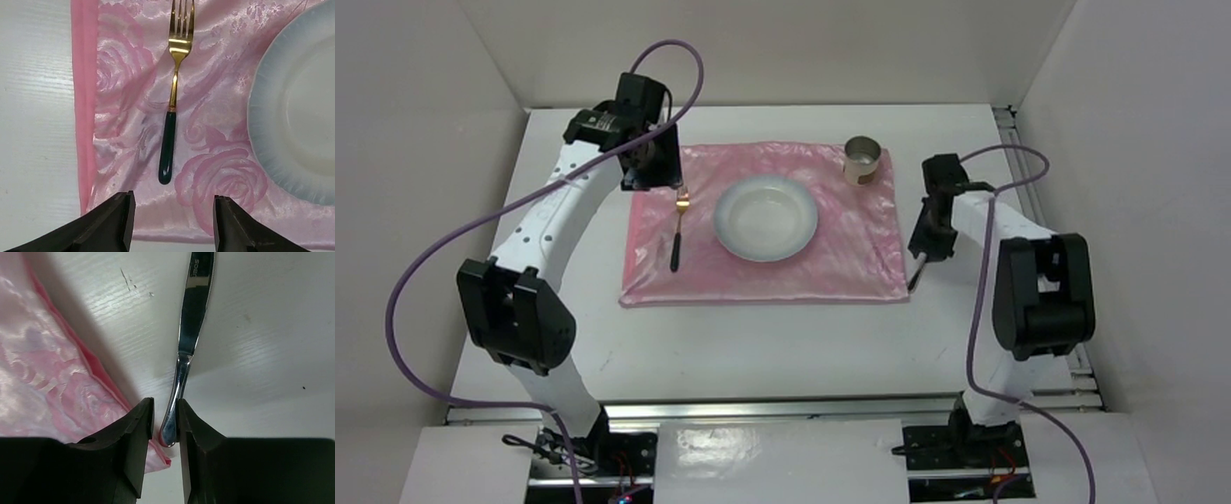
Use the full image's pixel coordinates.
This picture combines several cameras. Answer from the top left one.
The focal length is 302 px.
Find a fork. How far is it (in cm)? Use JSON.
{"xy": [172, 95], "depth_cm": 31.3}
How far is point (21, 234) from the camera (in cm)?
36.4
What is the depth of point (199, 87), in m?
0.314
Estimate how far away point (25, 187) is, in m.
0.347
